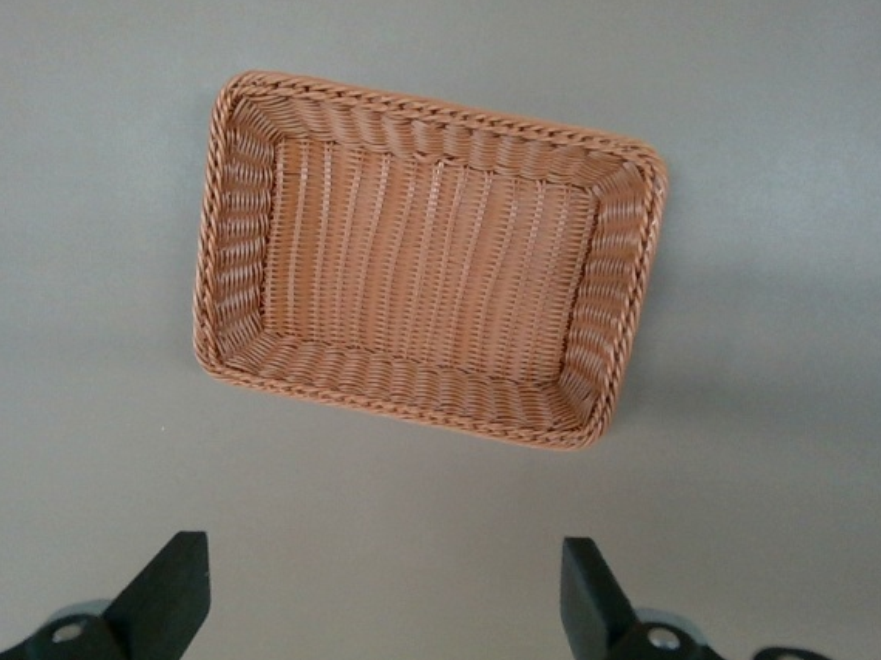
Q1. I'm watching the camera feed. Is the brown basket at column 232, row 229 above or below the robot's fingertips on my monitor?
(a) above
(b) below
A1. a

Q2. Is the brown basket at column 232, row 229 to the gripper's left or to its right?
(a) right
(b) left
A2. b

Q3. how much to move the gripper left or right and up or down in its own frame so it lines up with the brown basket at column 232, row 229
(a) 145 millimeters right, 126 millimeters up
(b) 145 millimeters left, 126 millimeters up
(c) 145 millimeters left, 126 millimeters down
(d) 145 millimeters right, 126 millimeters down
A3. b

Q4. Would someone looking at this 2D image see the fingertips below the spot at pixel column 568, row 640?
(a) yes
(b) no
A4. b

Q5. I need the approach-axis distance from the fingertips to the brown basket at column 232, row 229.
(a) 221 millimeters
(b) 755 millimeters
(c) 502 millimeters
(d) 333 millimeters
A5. d

